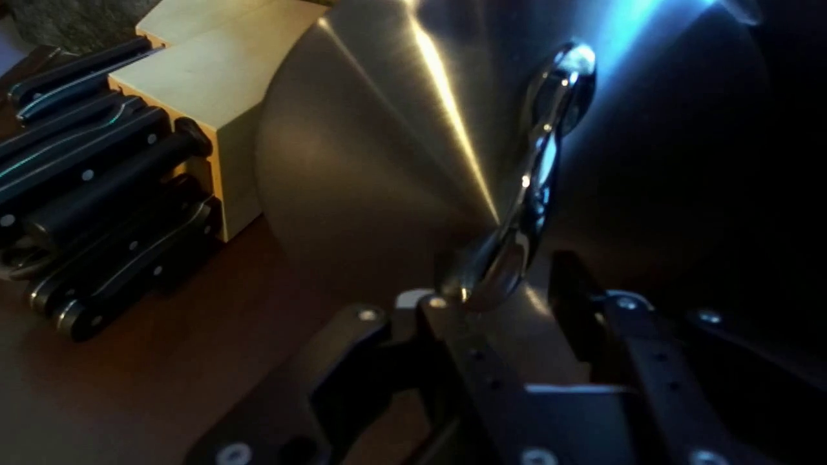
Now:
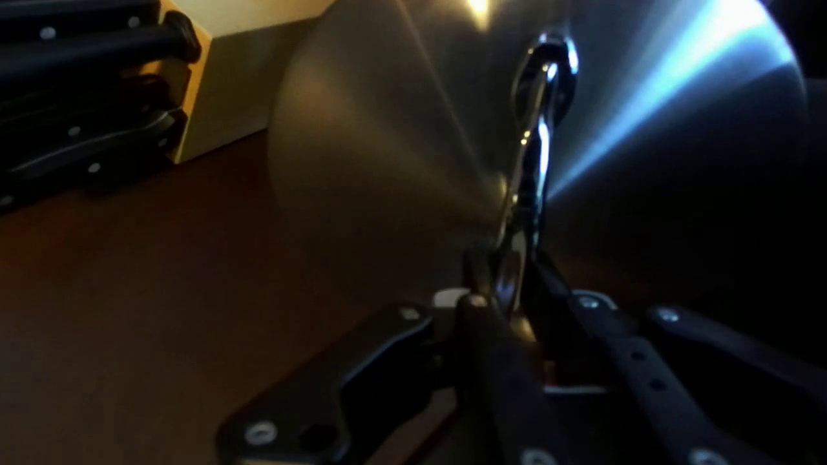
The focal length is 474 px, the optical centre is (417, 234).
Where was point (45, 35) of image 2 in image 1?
[87, 177]
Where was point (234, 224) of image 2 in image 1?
[288, 280]
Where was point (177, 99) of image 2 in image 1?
[208, 188]
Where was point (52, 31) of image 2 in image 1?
[90, 172]
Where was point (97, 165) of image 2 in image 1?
[159, 268]
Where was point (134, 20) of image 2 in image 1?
[152, 137]
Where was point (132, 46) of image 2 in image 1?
[157, 159]
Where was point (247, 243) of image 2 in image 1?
[304, 293]
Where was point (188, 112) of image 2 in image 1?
[220, 197]
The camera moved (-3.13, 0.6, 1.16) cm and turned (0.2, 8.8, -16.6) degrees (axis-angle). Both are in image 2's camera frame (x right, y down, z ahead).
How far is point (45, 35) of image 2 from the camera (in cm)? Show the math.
Same point in image 1: (87, 177)
Lens distortion: small
Corrected for the turn = (87, 177) rotated by (-0.2, -8.8, 16.6) degrees = (2, 56)
Shift in x = 2 - 45 = -43 px
Pixels from centre = 2 - 417 = -415 px
Depth = (focal length * move right - pixels from centre * move ahead) / shift = (474 * (-3.13) - (-415) * 1.16) / (-43) = (-1483.62 - (-481.4)) / (-43) = -1002.22 / (-43) = 23.3 cm
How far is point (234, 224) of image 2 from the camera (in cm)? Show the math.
Same point in image 1: (288, 280)
Lens distortion: small
Corrected for the turn = (288, 280) rotated by (-0.2, -8.8, 16.6) degrees = (198, 232)
Shift in x = 198 - 234 = -36 px
Pixels from centre = 198 - 417 = -219 px
Depth = (focal length * move right - pixels from centre * move ahead) / shift = (474 * (-3.13) - (-219) * 1.16) / (-36) = (-1483.62 - (-254.04)) / (-36) = -1229.58 / (-36) = 34.2 cm
